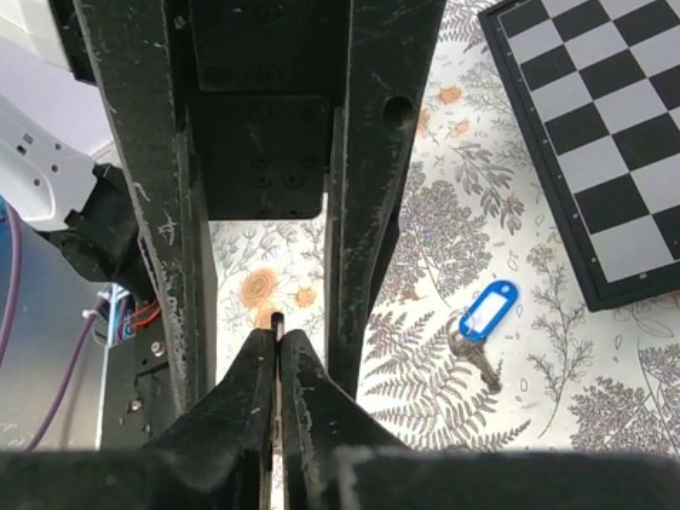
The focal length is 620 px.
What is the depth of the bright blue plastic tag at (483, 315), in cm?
42.8
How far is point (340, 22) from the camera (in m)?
0.14
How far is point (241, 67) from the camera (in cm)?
15.4
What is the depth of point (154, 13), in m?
0.13
